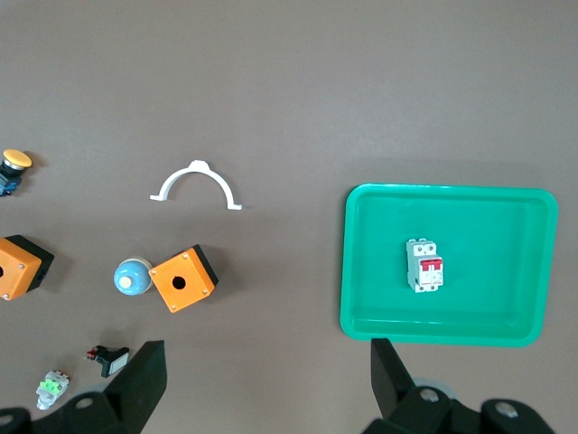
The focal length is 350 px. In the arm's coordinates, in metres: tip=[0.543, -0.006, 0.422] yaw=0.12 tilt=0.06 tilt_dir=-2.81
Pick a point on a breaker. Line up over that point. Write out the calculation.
Breaker: at (424, 262)
Where the gripper would land: (297, 221)
Error right in the picture ≈ 0.192 m
Error up in the picture ≈ -0.054 m
Picture right, in the arm's axes = (cos(yaw), sin(yaw)) = (cos(0.12), sin(0.12)) = (0.993, 0.120)
Picture up, in the arm's axes = (-sin(yaw), cos(yaw)) = (-0.120, 0.993)
Move = error right * picture right + error up * picture up = 0.192 * (0.993, 0.120) + (-0.054) * (-0.120, 0.993) = (0.197, -0.031) m
Goal = tip + move = (0.543, -0.006) + (0.197, -0.031) = (0.740, -0.037) m
Distance to move = sqrt(0.197^2 + (-0.031)^2) = 0.199 m
Lined up already (within 0.02 m)? 0.199 >= 0.02, so no
